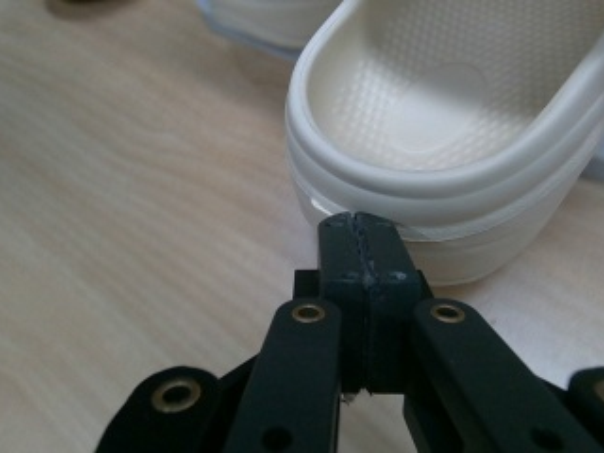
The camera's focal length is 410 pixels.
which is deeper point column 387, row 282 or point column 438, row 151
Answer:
point column 438, row 151
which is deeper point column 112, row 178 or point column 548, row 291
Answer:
point column 112, row 178
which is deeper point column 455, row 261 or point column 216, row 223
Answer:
point column 216, row 223
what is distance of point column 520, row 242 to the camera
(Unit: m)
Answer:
0.115
